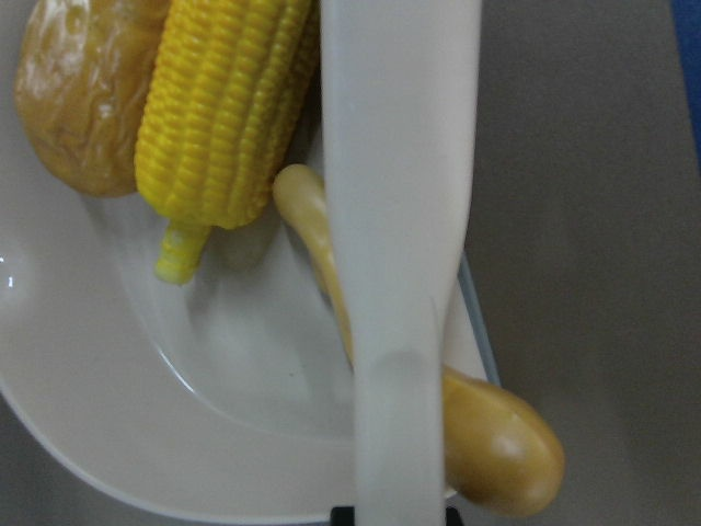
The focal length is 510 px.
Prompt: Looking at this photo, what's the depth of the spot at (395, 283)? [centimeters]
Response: Its depth is about 11.7 cm.

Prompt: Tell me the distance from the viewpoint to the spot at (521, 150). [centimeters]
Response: The spot at (521, 150) sits about 16.9 cm away.

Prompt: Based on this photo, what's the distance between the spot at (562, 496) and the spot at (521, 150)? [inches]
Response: Around 4.8 in, point to point.

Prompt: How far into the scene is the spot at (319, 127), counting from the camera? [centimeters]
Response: The camera is 18.5 cm from the spot at (319, 127).

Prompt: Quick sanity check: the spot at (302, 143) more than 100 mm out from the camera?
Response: Yes.

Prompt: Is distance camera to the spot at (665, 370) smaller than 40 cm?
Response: Yes.

